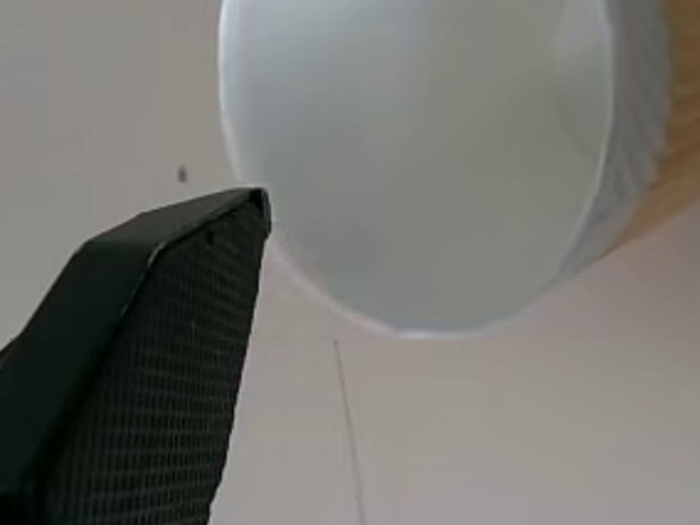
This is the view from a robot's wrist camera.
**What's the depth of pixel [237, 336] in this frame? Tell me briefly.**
Its depth is about 9.9 centimeters.

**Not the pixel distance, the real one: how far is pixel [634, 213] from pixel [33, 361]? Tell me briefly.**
My estimate is 8.6 centimeters.

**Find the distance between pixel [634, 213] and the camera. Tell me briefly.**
It's about 13.0 centimeters away.

